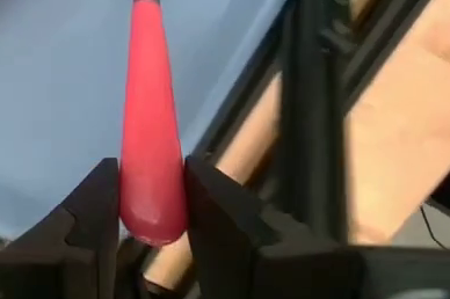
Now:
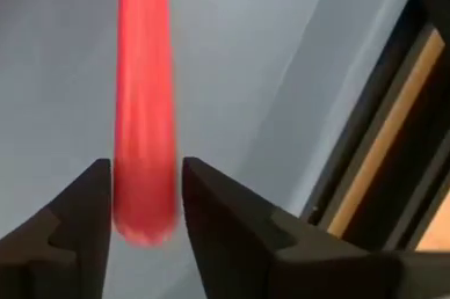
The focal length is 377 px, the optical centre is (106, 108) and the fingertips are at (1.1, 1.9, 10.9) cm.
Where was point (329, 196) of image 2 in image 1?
[220, 138]
